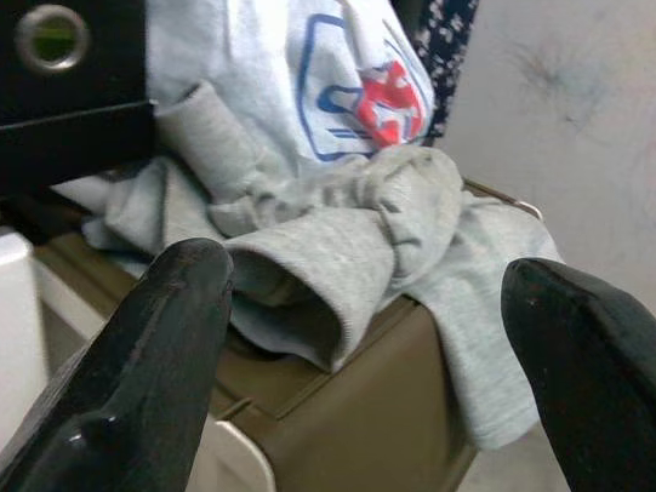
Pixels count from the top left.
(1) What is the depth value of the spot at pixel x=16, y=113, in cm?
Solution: 18.8 cm
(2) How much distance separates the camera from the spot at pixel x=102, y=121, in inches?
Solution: 8.6 in
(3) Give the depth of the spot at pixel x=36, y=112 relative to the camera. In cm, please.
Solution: 19.4 cm
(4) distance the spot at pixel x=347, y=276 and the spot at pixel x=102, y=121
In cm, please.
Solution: 12.8 cm
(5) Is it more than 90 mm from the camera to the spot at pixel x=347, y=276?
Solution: yes
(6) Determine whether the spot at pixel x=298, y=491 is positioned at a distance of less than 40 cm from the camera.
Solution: yes
